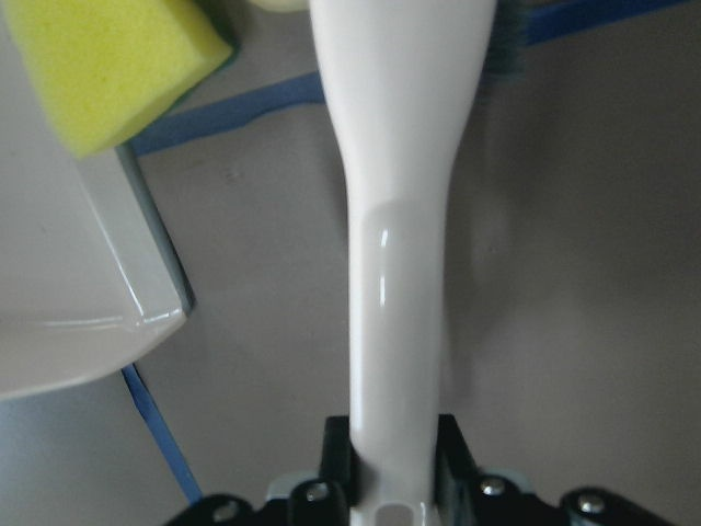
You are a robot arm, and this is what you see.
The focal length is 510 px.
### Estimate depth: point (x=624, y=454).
Approx. 0.191 m.

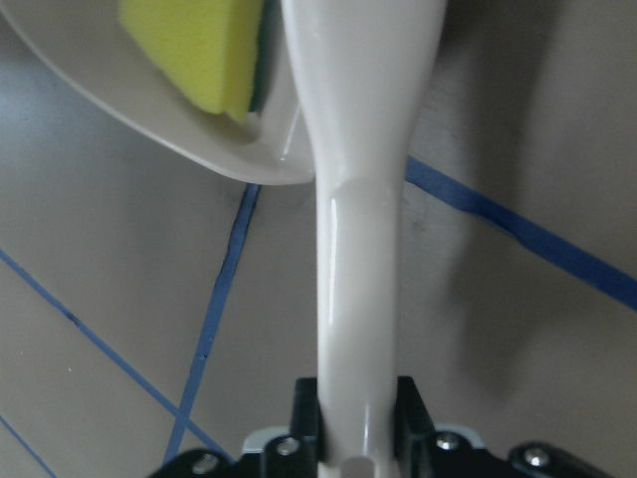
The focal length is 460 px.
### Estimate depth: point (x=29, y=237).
Approx. 0.352 m.

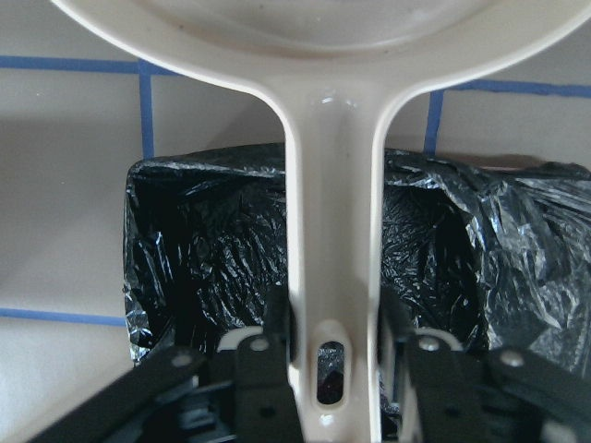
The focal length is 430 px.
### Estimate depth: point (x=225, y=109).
Approx. 0.360 m.

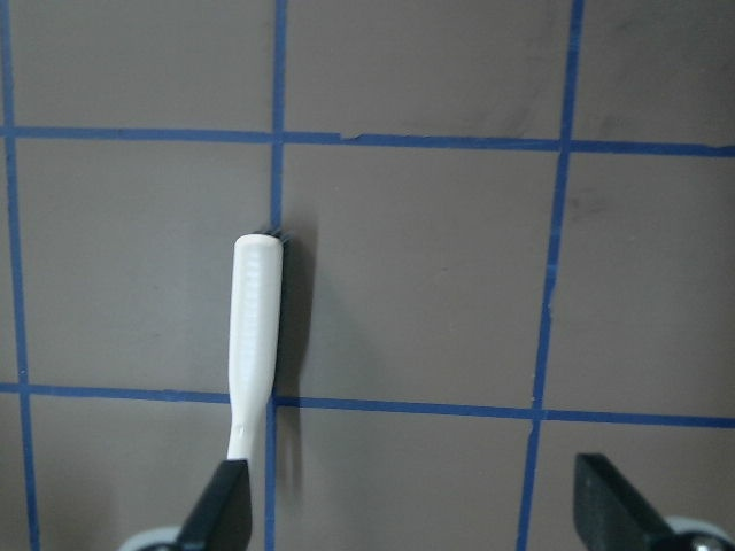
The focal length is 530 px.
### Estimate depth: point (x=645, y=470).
Approx. 0.488 m.

